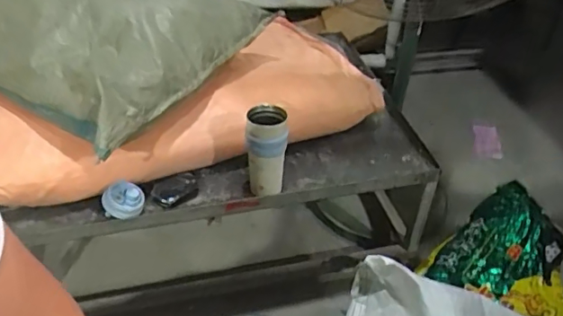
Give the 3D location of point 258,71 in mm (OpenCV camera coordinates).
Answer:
(-53, -201, 1222)

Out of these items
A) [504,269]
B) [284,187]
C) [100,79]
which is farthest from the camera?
[504,269]

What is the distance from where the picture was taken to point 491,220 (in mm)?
1450

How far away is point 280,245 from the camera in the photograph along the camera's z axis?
4.890ft

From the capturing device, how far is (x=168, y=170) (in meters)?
1.124

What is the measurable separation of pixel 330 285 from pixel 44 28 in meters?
0.935

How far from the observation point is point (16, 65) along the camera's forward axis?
3.550ft

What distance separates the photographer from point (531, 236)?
1403 millimetres

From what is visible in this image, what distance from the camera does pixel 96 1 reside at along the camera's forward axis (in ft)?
3.605

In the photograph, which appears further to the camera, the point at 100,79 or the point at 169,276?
the point at 169,276

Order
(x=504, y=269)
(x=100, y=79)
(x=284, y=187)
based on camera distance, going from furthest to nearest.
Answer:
(x=504, y=269) > (x=284, y=187) > (x=100, y=79)

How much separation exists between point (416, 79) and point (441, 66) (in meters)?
0.125

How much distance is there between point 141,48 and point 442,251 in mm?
909

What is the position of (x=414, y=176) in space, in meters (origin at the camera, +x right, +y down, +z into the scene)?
(0.291, 0.040, 1.174)

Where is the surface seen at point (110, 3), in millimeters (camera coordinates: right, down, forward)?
(-363, -328, 1108)

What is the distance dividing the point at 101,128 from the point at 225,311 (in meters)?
0.602

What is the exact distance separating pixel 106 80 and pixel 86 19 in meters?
0.144

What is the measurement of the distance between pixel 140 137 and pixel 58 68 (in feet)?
0.691

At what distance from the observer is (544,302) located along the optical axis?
1.306m

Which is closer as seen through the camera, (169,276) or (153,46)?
(153,46)

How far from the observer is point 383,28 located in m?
1.702

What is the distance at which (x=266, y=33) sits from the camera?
4.658ft
